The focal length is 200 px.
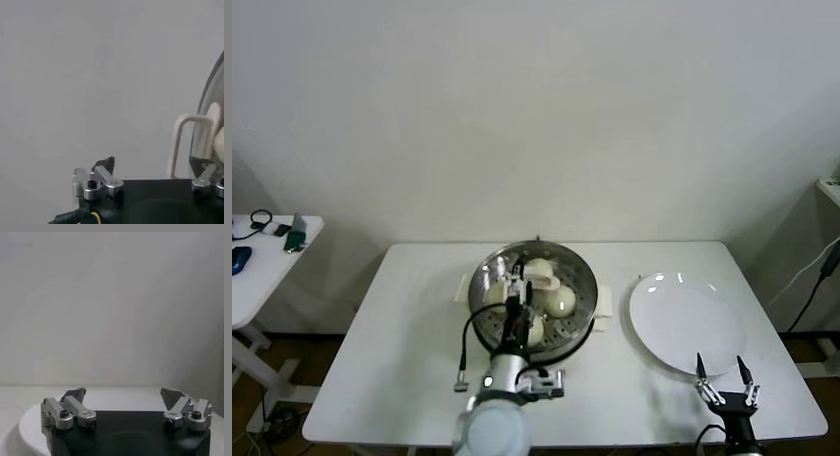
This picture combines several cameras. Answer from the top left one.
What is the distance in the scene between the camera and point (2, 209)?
2.076ft

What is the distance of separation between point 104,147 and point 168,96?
23.7 cm

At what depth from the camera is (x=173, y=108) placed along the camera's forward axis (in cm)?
56.3

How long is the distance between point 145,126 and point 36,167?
339mm

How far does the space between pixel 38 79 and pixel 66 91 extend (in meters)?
0.092

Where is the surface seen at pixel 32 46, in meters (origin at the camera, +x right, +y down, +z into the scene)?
(-0.229, -0.191, 0.625)

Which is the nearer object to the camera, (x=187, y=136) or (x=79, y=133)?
(x=187, y=136)

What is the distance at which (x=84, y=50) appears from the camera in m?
0.601

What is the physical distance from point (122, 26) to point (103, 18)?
5.8cm

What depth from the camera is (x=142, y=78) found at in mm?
577

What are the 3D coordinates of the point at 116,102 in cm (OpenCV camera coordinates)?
(1.5, -2.7, 58.5)

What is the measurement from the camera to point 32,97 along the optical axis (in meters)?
0.622

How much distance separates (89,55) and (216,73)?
0.400 meters

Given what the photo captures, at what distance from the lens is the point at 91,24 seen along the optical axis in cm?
59.9

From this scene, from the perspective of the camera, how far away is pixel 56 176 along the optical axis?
1.998 ft

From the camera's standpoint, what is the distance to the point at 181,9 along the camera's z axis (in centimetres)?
56.9

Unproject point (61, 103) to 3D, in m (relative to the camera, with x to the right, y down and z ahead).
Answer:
(-0.142, -0.023, 0.607)

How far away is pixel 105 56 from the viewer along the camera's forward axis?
1.941 ft

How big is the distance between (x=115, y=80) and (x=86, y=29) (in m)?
0.173

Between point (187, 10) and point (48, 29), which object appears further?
point (48, 29)
